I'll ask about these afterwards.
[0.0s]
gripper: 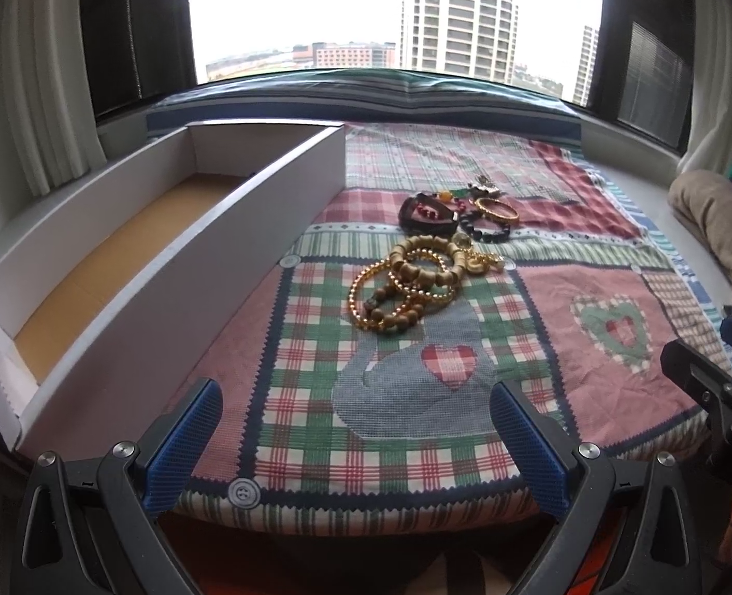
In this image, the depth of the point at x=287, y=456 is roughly 19.2 centimetres.
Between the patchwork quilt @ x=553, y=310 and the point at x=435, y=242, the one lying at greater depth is the point at x=435, y=242.
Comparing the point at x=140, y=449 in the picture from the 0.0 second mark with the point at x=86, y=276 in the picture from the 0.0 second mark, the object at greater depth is the point at x=86, y=276 in the picture from the 0.0 second mark.
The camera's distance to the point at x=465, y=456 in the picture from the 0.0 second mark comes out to 19.6 centimetres.
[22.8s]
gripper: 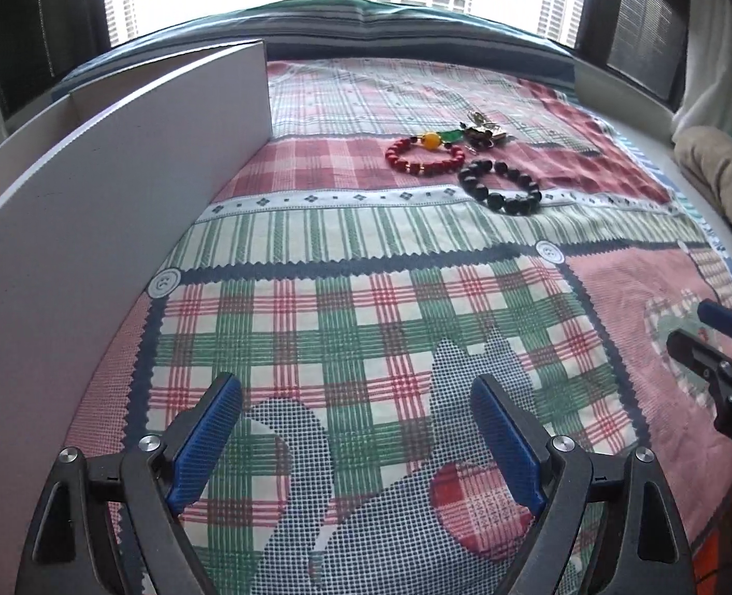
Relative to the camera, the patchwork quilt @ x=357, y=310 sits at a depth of 15.7 centimetres.
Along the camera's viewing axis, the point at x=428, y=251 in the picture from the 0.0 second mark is 34.6 centimetres out.
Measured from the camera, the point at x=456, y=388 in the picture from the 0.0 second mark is 23.4 centimetres away.
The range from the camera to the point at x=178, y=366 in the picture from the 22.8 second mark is 12.9 centimetres.
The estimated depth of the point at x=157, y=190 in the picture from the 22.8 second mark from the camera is 14.7 centimetres.
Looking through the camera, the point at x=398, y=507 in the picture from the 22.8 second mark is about 10.1 centimetres away.
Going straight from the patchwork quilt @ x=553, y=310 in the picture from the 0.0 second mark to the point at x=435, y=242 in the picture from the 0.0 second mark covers 15.3 centimetres.
